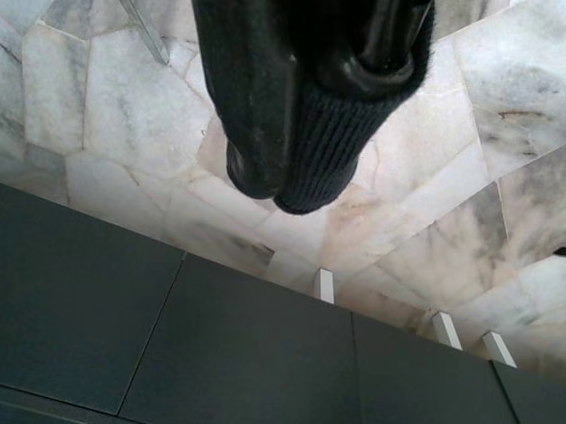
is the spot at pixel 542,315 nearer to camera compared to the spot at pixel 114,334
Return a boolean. false
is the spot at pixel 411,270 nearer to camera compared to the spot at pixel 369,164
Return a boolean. false
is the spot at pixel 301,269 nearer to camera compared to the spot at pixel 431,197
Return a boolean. false
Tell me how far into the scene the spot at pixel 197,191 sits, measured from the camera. 33.9 inches
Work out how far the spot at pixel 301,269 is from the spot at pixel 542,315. 28.1 inches
